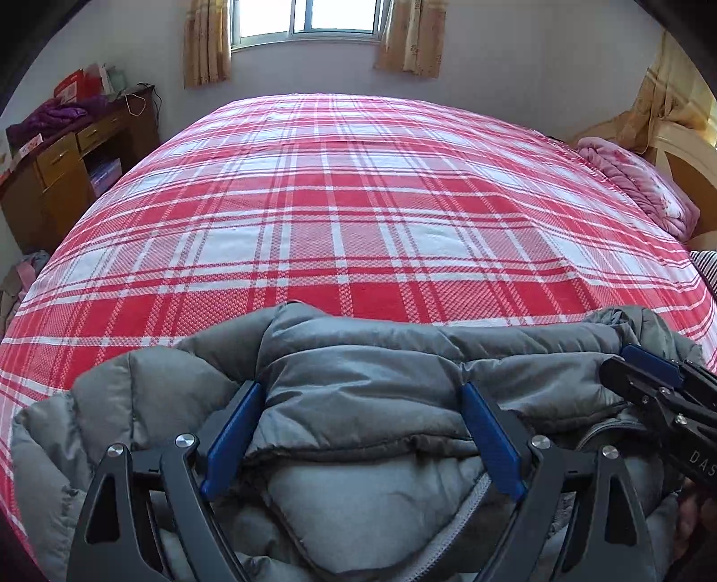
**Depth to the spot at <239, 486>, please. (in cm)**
8.6 cm

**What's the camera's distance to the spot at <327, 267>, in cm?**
17.8 cm

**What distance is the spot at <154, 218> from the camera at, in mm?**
206 mm

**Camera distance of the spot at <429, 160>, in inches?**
12.8 in

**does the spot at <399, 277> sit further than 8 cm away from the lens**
Yes

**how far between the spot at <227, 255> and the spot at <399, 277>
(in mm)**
120 mm

